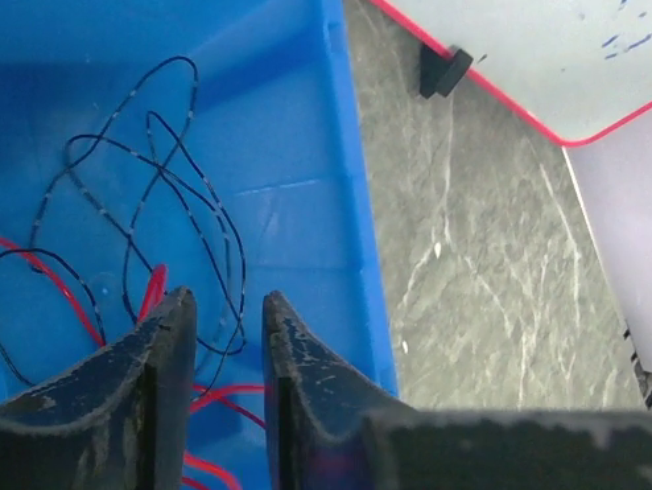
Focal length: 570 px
Find: distance between gripper tips and the blue bin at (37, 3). Answer: Looks like 124mm.
